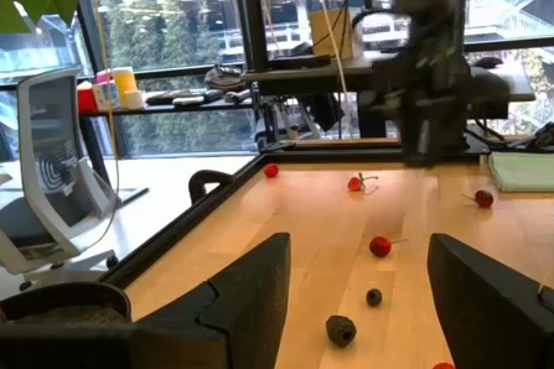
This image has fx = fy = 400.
finger alignment to the plant pot located at <37, 301>	left by 21.0 cm and down by 11.7 cm
end effector to the red berry located at <381, 244> axial	33.0 cm
TCP to the plant pot located at <37, 301> along tool axis	13.3 cm
